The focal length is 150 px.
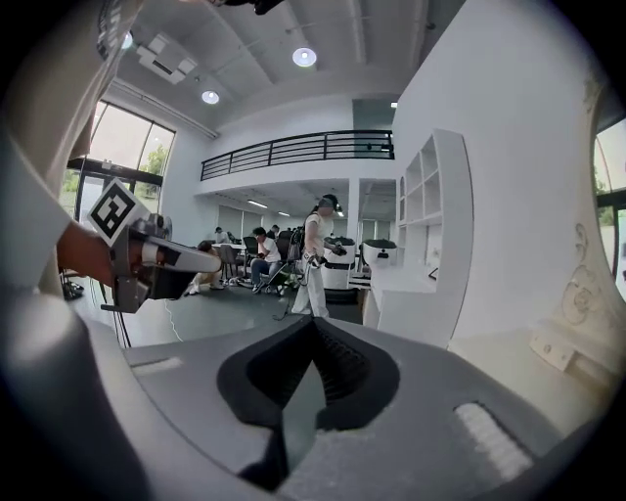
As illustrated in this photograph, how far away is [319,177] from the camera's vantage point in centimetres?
305.5

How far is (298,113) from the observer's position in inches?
124.99

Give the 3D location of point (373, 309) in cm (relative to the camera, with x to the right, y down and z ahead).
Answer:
(63.0, 65.0, 141.0)

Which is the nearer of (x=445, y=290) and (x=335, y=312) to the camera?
(x=445, y=290)

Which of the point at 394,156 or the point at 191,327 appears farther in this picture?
the point at 394,156

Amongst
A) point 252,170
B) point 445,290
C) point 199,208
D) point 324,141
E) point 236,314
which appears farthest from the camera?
point 199,208

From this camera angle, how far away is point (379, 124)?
3.19 meters

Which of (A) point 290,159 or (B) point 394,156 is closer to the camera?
(B) point 394,156

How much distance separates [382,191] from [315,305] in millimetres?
3412

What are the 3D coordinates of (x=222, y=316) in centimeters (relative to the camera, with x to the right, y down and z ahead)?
(-108.8, 83.7, 153.1)

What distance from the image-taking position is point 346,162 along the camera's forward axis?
2.87 m

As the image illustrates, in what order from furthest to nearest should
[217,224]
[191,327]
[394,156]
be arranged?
[217,224] > [394,156] > [191,327]

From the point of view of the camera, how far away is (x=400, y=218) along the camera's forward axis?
158.8 centimetres

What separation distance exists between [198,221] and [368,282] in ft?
18.68

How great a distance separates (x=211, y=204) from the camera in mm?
4870

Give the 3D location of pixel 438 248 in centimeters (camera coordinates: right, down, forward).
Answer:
(112.3, 0.7, 108.4)

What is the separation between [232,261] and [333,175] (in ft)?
9.11

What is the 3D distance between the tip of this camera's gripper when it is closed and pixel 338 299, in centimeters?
225.6

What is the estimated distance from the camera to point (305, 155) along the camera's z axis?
10.502 feet

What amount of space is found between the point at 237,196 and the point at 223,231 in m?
1.48

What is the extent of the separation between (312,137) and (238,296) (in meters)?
3.80

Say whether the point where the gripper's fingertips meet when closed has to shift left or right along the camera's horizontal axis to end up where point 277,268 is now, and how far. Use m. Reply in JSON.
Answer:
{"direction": "left", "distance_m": 0.567}

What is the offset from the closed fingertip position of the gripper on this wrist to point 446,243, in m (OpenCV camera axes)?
(0.822, -0.078, 0.613)

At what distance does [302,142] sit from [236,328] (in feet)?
12.91

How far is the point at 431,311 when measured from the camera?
2.465 feet

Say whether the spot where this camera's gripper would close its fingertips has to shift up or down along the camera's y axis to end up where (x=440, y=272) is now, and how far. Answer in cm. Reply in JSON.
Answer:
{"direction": "down", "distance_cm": 10.2}

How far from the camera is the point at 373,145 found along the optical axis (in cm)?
282.9
